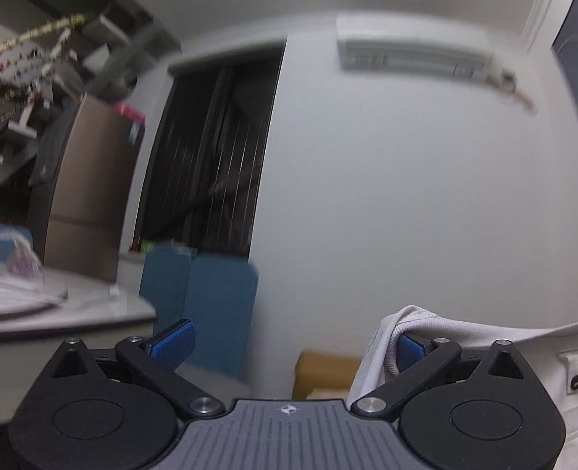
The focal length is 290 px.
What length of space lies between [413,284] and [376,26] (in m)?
1.273

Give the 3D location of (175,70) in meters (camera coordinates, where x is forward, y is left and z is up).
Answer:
(1.765, 0.855, 1.262)

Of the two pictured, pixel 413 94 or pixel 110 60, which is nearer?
pixel 413 94

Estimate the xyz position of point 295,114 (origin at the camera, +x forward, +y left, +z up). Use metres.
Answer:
(1.327, -0.033, 0.599)

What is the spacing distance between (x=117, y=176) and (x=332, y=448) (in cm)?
183.1

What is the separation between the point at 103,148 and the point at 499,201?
205.6cm

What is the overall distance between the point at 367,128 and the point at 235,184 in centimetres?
70.1

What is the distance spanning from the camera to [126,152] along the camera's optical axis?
1.535 meters

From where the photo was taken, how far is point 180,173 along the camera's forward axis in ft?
5.119

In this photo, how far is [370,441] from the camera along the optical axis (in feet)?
0.145

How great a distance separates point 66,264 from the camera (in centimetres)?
117.2

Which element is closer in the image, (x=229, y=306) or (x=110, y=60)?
(x=229, y=306)

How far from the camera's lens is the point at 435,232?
1025 millimetres

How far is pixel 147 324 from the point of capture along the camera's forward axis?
63.8 centimetres

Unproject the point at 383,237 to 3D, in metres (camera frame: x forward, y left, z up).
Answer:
(1.098, -0.377, -0.009)

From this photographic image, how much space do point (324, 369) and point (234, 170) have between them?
3.436 ft

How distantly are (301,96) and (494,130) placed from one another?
3.171ft

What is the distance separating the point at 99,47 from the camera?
156.5 centimetres

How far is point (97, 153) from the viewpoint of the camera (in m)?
1.334

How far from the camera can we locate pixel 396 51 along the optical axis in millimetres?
1142

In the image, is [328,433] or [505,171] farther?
[505,171]

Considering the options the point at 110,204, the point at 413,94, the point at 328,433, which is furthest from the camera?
the point at 110,204

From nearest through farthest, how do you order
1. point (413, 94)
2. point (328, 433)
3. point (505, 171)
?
point (328, 433)
point (505, 171)
point (413, 94)
